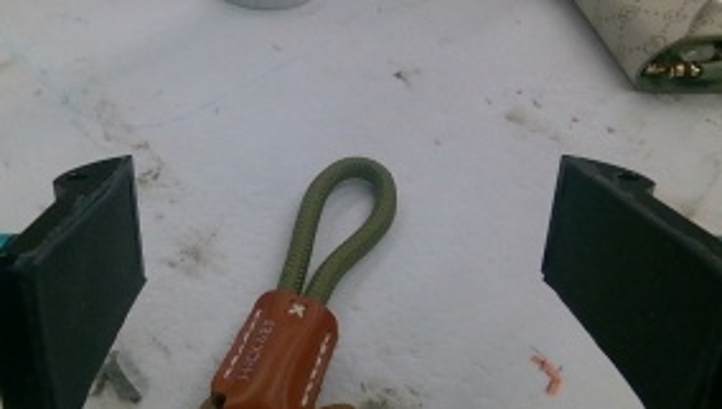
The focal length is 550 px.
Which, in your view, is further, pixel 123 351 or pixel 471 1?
pixel 471 1

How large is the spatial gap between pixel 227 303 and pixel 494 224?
9.2 centimetres

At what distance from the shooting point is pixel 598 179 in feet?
0.323

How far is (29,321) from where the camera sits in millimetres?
65

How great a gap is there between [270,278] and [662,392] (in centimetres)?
10.7

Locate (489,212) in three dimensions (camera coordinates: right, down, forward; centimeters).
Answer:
(4.3, 0.2, 19.6)

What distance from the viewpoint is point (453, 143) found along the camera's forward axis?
0.712 feet

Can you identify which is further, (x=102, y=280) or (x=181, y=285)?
(x=181, y=285)

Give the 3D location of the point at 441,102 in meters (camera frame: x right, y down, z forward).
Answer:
(0.032, -0.042, 0.234)

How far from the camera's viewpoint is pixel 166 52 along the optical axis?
0.772ft

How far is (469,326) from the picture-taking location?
164mm

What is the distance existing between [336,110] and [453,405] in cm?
12.1

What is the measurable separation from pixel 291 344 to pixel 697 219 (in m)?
0.153

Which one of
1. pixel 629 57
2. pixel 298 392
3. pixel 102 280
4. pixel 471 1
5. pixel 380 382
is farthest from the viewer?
pixel 471 1

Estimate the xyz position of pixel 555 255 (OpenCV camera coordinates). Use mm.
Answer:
(38, 10, 114)

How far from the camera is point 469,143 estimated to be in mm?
218

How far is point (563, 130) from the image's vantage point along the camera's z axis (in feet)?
0.758

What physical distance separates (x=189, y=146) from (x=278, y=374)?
4.04 inches

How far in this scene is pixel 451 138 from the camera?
0.719ft

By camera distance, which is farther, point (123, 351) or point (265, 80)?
point (265, 80)

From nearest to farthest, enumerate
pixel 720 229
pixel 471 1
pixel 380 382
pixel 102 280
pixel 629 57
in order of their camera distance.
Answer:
pixel 102 280 → pixel 380 382 → pixel 720 229 → pixel 629 57 → pixel 471 1

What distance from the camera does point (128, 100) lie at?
0.211m

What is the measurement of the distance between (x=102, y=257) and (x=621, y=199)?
3.26 inches
